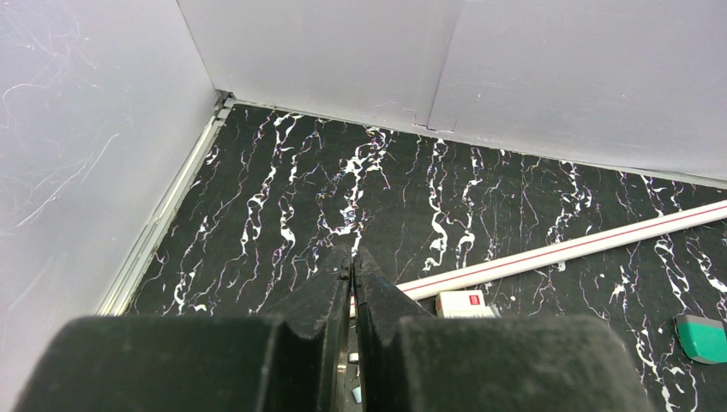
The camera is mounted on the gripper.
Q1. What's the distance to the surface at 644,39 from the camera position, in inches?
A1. 17 in

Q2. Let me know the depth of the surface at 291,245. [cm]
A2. 53 cm

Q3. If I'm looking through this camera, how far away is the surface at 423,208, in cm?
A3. 56 cm

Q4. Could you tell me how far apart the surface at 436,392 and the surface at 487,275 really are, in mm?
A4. 488 mm

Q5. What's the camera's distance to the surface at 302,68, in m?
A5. 0.59 m

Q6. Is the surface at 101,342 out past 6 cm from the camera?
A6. no

